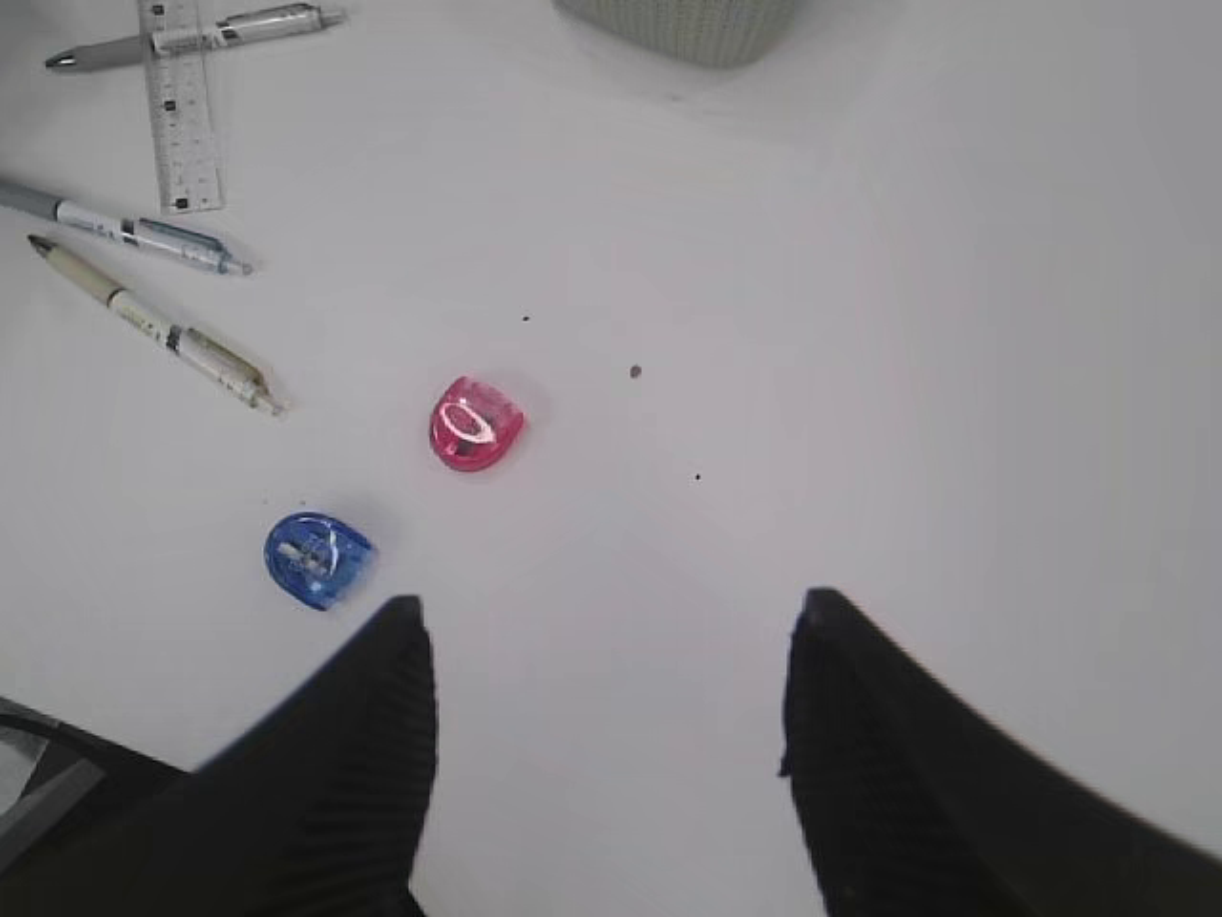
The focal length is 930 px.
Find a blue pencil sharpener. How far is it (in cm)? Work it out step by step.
Pixel: (316, 554)
Edges: (274, 529), (353, 582)
Size in the image = sqrt((353 - 274)^2 + (582 - 529)^2) = 95 px
Physical size ≈ 4.1 cm
Depth = focal length * physical size / size in the image = 930 * 4.1 / 95 = 40.1 cm
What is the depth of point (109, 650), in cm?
41.5
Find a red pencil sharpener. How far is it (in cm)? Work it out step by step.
Pixel: (478, 425)
Edges: (445, 463), (498, 391)
Size in the image = sqrt((498 - 445)^2 + (463 - 391)^2) = 89 px
Physical size ≈ 4.1 cm
Depth = focal length * physical size / size in the image = 930 * 4.1 / 89 = 42.8 cm
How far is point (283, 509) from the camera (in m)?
0.429
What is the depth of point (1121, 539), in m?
0.435
